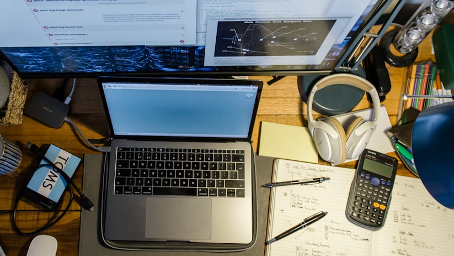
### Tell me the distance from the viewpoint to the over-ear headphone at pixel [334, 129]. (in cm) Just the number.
88.9

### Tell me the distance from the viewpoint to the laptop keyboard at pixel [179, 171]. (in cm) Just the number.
89.9

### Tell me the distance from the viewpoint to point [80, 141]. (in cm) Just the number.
95.3

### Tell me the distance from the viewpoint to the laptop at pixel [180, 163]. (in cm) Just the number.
90.0

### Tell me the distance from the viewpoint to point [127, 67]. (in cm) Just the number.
87.6

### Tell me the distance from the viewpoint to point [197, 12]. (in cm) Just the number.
73.0

